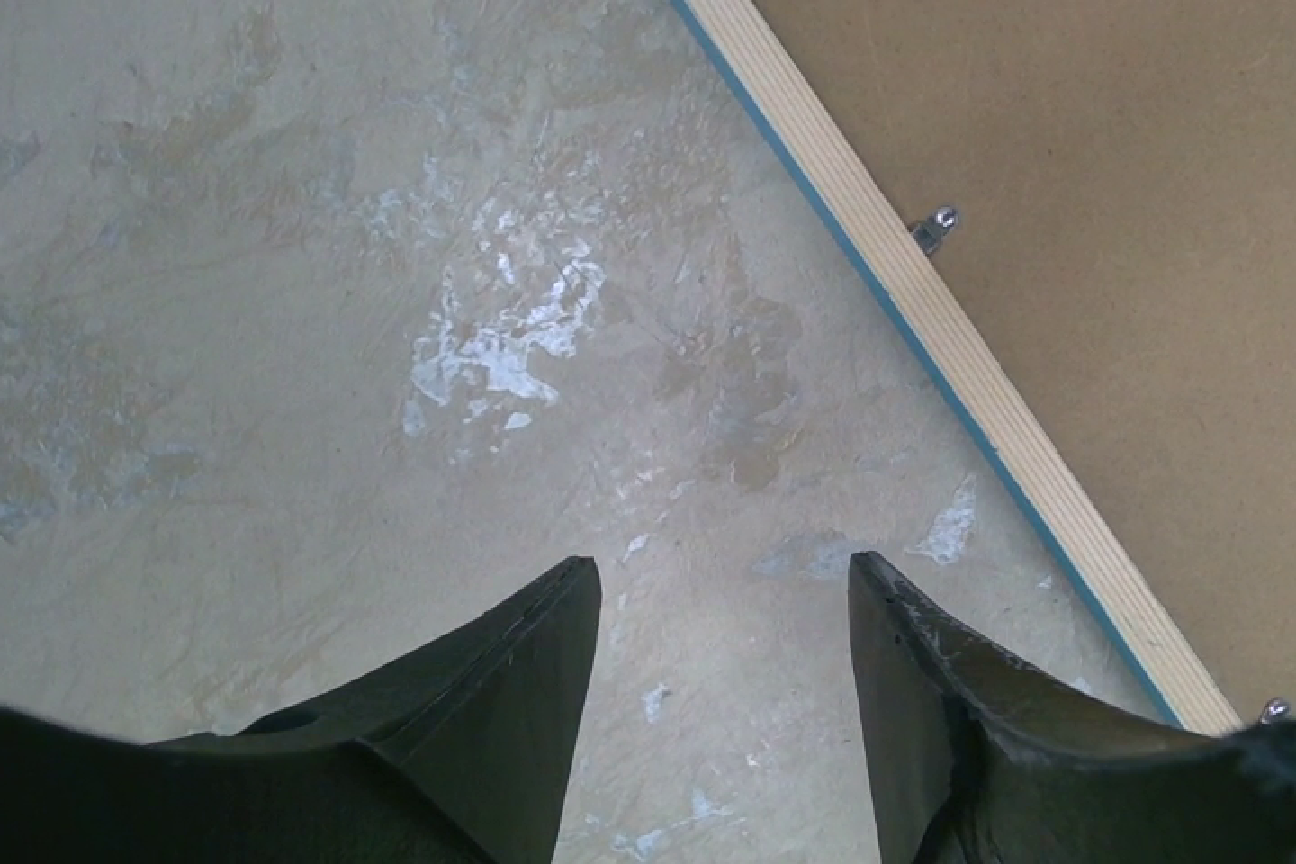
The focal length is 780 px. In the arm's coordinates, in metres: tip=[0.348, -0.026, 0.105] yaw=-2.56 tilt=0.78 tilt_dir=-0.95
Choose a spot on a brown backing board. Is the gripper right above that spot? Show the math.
Brown backing board: pixel (1221, 170)
Spot straight below the gripper: (750, 504)
Gap right in the image ~ 0.136 m
Gap up in the image ~ 0.097 m
Image right, in the arm's axes = (cos(yaw), sin(yaw)) = (cos(-2.56), sin(-2.56)) = (-0.836, -0.549)
Image up, in the arm's axes = (-sin(yaw), cos(yaw)) = (0.549, -0.836)
Move = gap right * image right + gap up * image up = 0.136 * (-0.836, -0.549) + 0.097 * (0.549, -0.836) = (-0.060, -0.156) m
Goal = tip + move = (0.348, -0.026) + (-0.060, -0.156) = (0.288, -0.182) m
Distance to move = sqrt((-0.060)**2 + (-0.156)**2) = 0.167 m
Lined up (within 0.02 m)? 0.167 >= 0.02, so no
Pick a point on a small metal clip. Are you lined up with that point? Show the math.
Small metal clip: pixel (935, 225)
Spot straight below the gripper: (750, 504)
Gap right in the image ~ 0.054 m
Gap up in the image ~ 0.083 m
Image right, in the arm's axes = (cos(yaw), sin(yaw)) = (cos(-2.56), sin(-2.56)) = (-0.836, -0.549)
Image up, in the arm's axes = (-sin(yaw), cos(yaw)) = (0.549, -0.836)
Move = gap right * image right + gap up * image up = 0.054 * (-0.836, -0.549) + 0.083 * (0.549, -0.836) = (0.000, -0.099) m
Goal = tip + move = (0.348, -0.026) + (0.000, -0.099) = (0.348, -0.125) m
Distance to move = sqrt(0.000**2 + (-0.099)**2) = 0.099 m
Lined up (within 0.02 m)? 0.099 >= 0.02, so no
